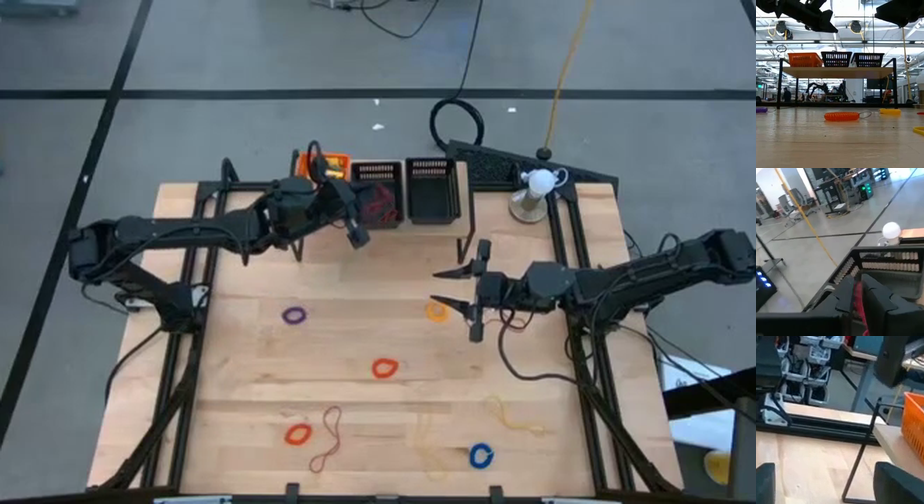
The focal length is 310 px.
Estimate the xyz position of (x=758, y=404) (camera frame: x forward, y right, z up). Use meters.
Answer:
(0.635, -0.175, 0.033)

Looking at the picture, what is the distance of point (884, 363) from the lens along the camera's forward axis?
0.772 ft

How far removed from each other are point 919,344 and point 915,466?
0.171 metres

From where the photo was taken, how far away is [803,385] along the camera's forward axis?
7.644 ft

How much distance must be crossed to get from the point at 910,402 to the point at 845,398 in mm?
3000

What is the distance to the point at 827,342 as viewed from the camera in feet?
7.130

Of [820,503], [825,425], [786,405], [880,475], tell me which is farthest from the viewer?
[786,405]

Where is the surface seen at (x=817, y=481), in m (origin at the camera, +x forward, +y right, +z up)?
(0.543, -0.041, -0.110)

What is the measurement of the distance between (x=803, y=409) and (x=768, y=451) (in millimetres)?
232

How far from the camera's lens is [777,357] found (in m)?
0.594

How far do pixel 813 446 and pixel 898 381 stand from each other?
1.395 feet

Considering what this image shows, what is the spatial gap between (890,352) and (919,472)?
0.178 meters

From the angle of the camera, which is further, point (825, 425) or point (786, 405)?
point (786, 405)

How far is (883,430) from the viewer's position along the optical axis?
17.64 inches

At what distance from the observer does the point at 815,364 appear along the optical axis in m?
2.309

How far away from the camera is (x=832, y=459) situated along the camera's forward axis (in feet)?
2.055

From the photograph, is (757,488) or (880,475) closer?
(757,488)

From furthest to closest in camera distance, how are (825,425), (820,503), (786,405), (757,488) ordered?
(786,405), (825,425), (820,503), (757,488)

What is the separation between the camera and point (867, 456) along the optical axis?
0.681m

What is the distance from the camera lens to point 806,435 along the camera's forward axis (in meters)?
0.682

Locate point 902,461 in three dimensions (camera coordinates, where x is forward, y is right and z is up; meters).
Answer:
(0.379, 0.073, -0.049)

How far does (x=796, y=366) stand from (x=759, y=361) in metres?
1.772
